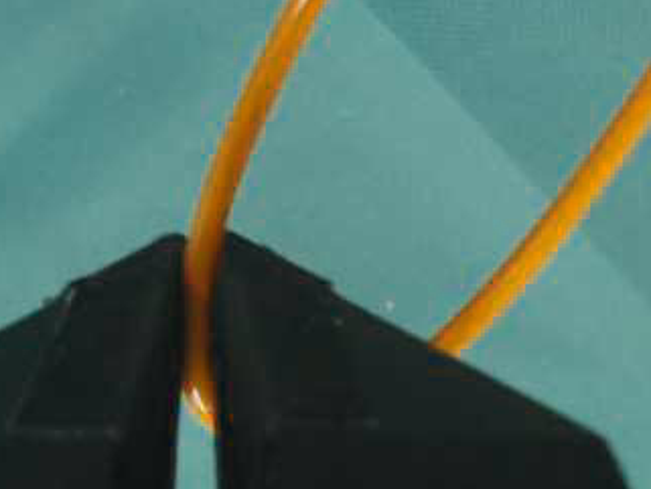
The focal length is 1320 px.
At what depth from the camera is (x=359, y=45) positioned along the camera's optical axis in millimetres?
283

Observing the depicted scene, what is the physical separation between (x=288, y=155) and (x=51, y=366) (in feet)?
0.665

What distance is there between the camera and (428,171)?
0.961 feet

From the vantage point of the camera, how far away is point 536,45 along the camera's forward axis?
10.90 inches

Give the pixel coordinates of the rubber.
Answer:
(262,88)

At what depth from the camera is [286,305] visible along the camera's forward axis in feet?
0.376

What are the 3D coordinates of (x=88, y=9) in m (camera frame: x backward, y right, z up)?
(-0.288, -0.053, 0.052)

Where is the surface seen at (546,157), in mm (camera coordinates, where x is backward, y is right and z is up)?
(-287, 47, 19)

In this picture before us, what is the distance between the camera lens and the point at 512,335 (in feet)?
1.011

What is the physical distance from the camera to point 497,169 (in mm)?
290

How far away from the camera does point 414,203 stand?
0.297m

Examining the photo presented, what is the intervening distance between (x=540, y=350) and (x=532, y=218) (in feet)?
0.112

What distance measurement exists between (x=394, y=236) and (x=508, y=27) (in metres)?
0.054

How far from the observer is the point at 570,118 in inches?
11.13

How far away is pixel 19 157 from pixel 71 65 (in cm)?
2.8
